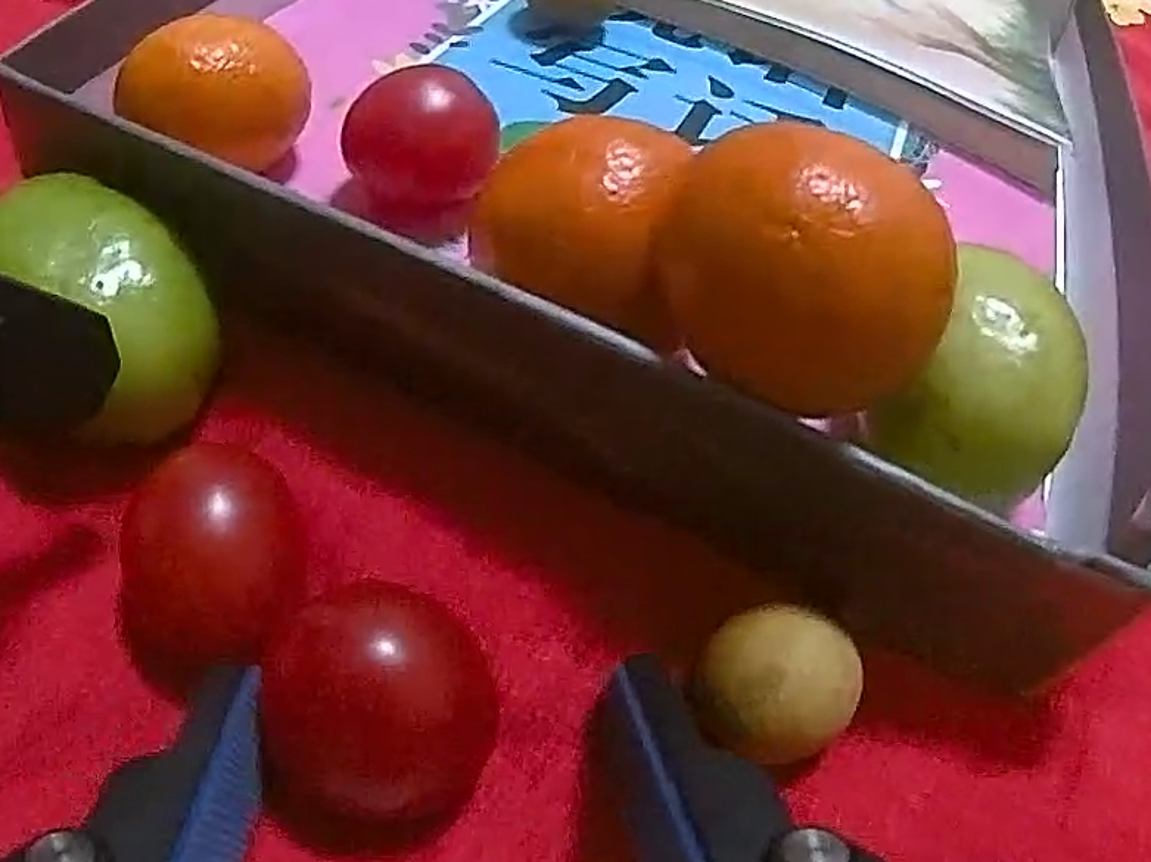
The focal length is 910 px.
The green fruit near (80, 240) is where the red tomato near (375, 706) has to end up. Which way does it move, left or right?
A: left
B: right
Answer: A
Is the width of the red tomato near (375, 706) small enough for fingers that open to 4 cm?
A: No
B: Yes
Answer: B
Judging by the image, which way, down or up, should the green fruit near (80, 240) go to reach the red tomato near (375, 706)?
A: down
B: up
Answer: A
